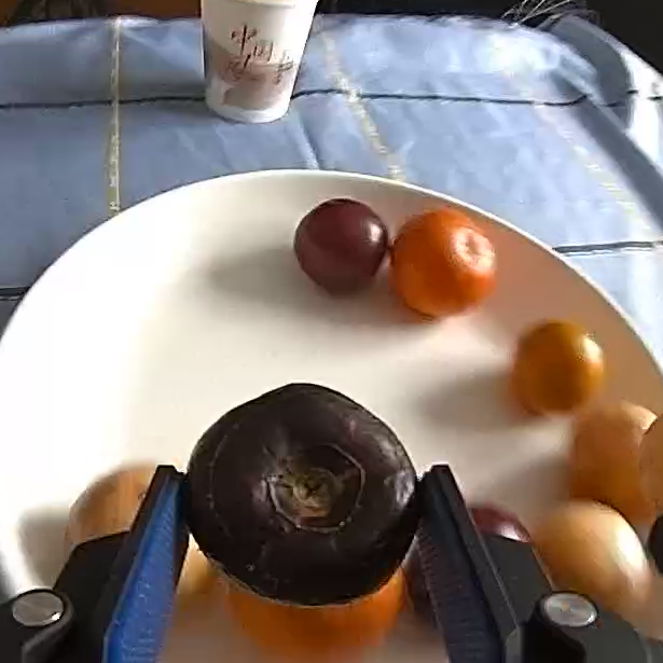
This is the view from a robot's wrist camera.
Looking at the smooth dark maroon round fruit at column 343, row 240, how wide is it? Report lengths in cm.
3.8 cm
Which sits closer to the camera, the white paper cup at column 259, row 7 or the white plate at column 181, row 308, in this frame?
the white plate
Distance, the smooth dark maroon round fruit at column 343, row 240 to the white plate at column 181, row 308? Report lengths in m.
0.071 m
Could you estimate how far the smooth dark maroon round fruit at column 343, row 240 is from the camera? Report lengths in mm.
270 mm
